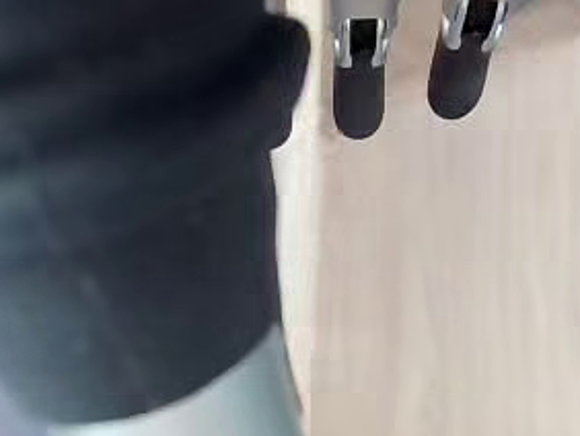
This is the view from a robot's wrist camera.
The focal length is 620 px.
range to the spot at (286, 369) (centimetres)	7
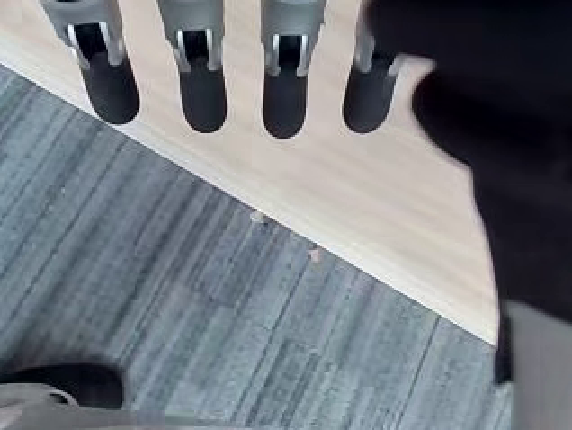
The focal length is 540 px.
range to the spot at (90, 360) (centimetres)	56
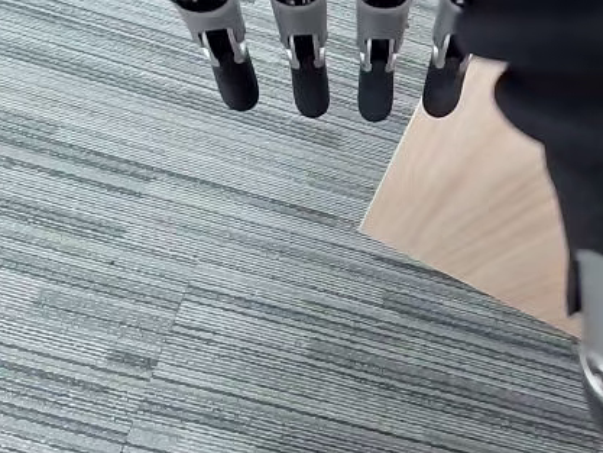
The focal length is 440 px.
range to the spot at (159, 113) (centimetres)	61
